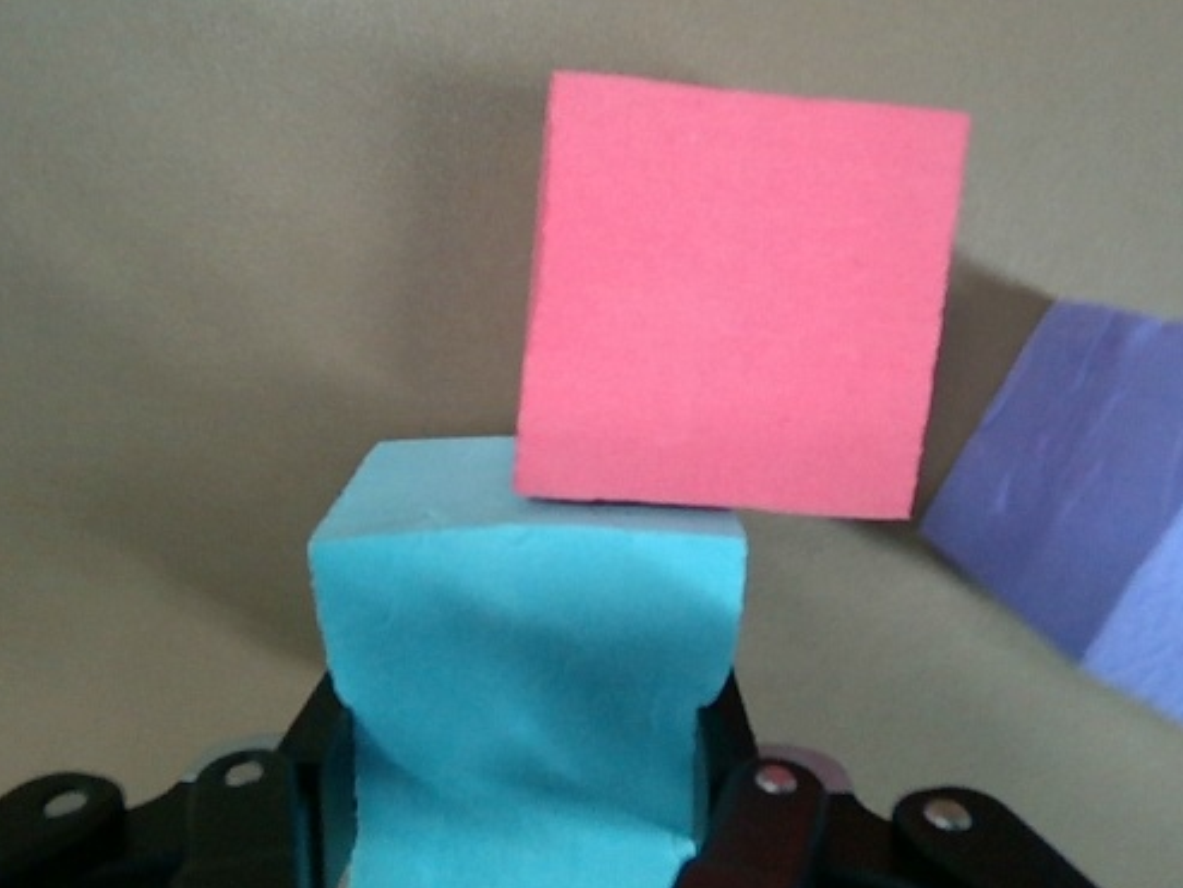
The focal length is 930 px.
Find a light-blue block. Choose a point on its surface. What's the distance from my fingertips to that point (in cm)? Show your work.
Where the fingertips would meet: at (534, 724), depth ≈ 16.4 cm
Light-blue block: at (529, 651), depth ≈ 13.1 cm
Ahead = object depth - fingertip depth = 13.1 - 16.4 = -3.3 cm
Right of the fingertips ≈ 0.1 cm
Down from the fingertips ≈ -2.3 cm
Total distance = √(ahead² + right² + down²) = √((-3.3)² + 0.1² + (-2.3)²) = 4.0 cm
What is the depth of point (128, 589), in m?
0.192
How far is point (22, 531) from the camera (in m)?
0.189
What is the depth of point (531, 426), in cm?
13.2
